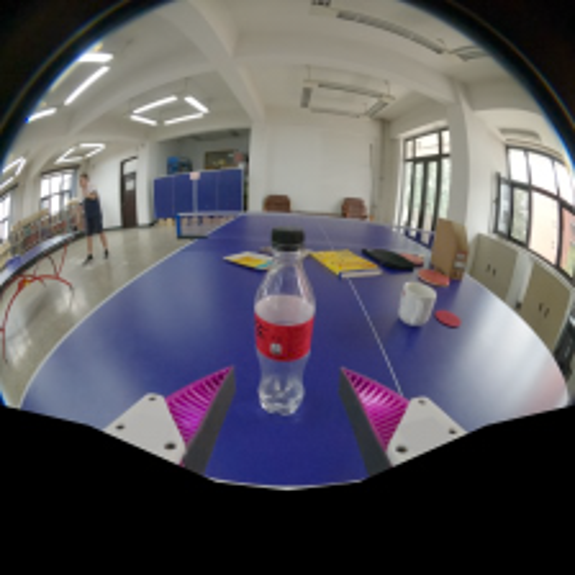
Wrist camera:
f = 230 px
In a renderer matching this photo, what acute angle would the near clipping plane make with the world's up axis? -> Roughly 24°
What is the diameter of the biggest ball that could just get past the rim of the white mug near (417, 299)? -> Roughly 8.1 cm
